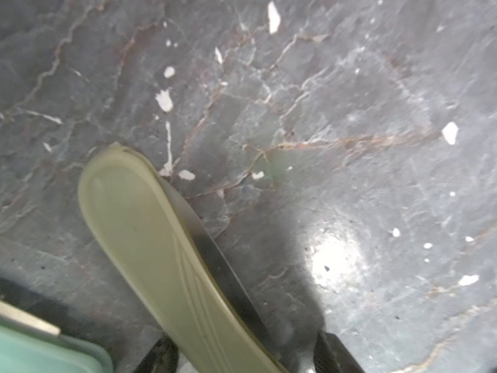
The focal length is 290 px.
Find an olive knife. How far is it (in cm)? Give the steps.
Position in the image: (174, 286)
Endpoints: (156, 319), (229, 265)
Size in pixels = sqrt((229 - 156)^2 + (319 - 265)^2) = 91 px
Actual size: about 2.6 cm
Depth = focal length * actual size / size in pixels = 290 * 2.6 / 91 = 8.3 cm
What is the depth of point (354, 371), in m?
0.078
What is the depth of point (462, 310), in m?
0.097
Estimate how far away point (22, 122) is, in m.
0.079
